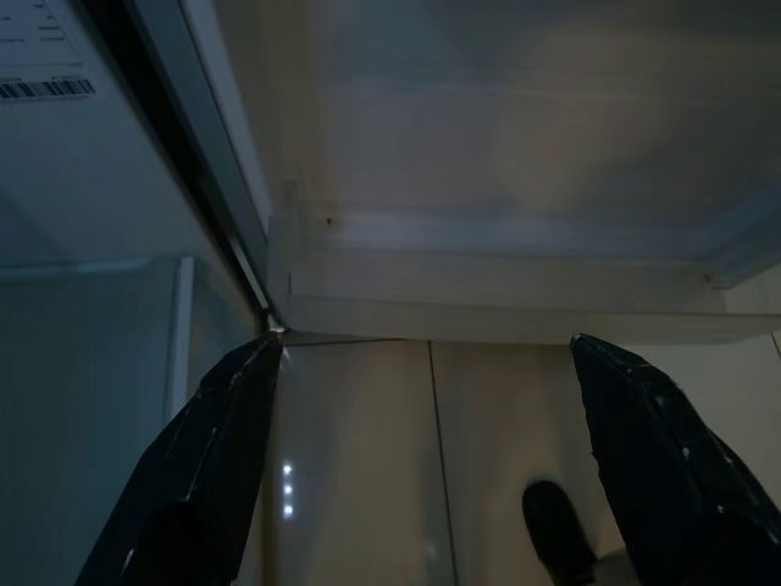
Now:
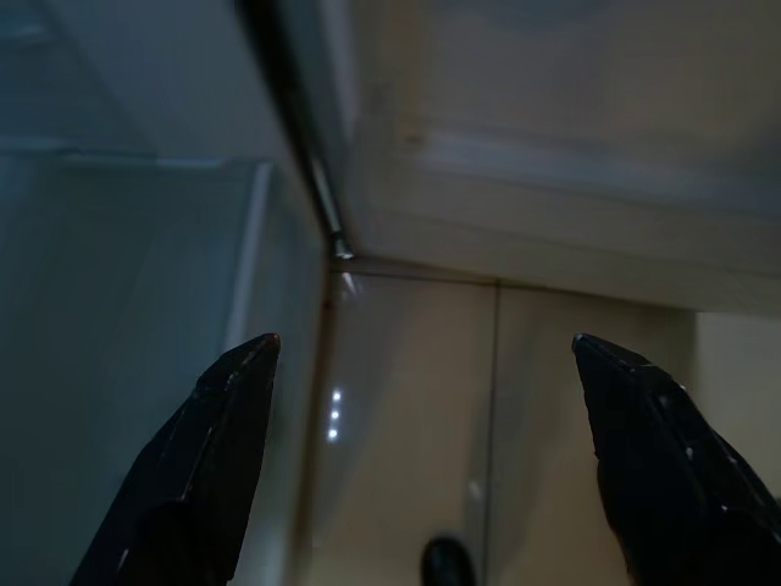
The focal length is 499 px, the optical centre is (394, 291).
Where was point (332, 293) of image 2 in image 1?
hidden
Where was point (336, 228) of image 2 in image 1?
[264, 305]
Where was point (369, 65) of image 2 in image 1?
[275, 162]
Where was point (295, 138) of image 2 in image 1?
[215, 230]
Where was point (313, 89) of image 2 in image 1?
[226, 187]
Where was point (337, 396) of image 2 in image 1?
[287, 470]
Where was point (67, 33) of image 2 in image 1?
out of view
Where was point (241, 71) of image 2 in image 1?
[155, 178]
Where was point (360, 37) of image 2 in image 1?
[264, 141]
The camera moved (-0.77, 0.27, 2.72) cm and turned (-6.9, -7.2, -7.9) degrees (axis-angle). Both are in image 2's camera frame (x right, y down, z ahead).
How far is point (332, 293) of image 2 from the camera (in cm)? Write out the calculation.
Same point in image 1: hidden, so can't triangulate
Depth ≈ 73.8 cm
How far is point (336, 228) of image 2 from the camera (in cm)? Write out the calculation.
Same point in image 1: (264, 305)
Lens distortion: small
Corrected for the turn = (264, 305) rotated by (6.9, 7.2, 7.9) degrees = (332, 232)
Disparity in x = 332 - 336 = -4 px, too small to triangulate
Depth ≈ 66.7 cm
